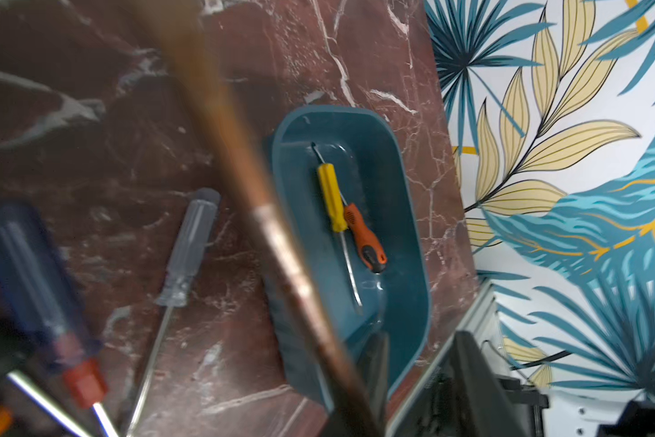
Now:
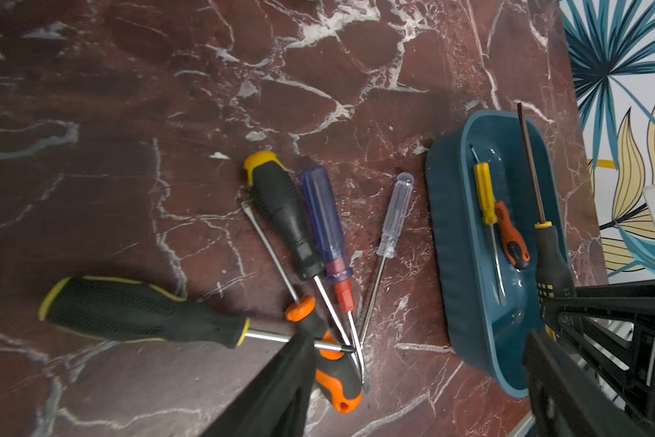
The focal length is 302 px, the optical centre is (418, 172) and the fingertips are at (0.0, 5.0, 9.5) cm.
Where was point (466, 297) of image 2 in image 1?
[296, 331]
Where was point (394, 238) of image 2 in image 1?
[186, 279]
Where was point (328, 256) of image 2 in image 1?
[43, 336]
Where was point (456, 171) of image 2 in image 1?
[269, 183]
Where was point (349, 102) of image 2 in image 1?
[93, 95]
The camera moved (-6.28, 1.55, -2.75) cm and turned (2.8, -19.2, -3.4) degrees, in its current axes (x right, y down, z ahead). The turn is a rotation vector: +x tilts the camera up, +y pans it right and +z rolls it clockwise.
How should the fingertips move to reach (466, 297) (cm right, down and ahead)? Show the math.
Same point in image 1: (296, 331)
Lens distortion: small
With the camera's turn undone = (296, 331) rotated by (-2.8, 19.2, 3.4) degrees = (393, 333)
Shift in x = 393 - 466 = -73 px
Pixels from centre = 393 - 418 = -25 px
Depth = (focal length · move right - pixels from centre · move ahead) / shift = (302 · (-6.28) - (-25) · (-2.75)) / (-73) = (-1896.56 - 68.75) / (-73) = -1965.31 / (-73) = 26.9 cm
Right of the camera ≈ 4.3 cm
Down from the camera ≈ 10.5 cm
Offset = (right, down, depth) - fingertips = (4.3, 10.5, 26.9) - (0.0, 5.0, 9.5) = (4.3, 5.5, 17.4) cm
Between the fingers? no
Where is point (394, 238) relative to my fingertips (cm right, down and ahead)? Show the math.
Same point in image 1: (186, 279)
Lens distortion: small
With the camera's turn undone = (186, 279) rotated by (-2.8, 19.2, 3.4) degrees = (311, 267)
Shift in x = 311 - 394 = -83 px
Pixels from centre = 311 - 418 = -107 px
Depth = (focal length · move right - pixels from centre · move ahead) / shift = (302 · (-6.28) - (-107) · (-2.75)) / (-83) = (-1896.56 - 294.25) / (-83) = -2190.81 / (-83) = 26.4 cm
Right of the camera ≈ -2.1 cm
Down from the camera ≈ 5.4 cm
Offset = (right, down, depth) - fingertips = (-2.1, 5.4, 26.4) - (0.0, 5.0, 9.5) = (-2.1, 0.4, 16.9) cm
Between the fingers? no
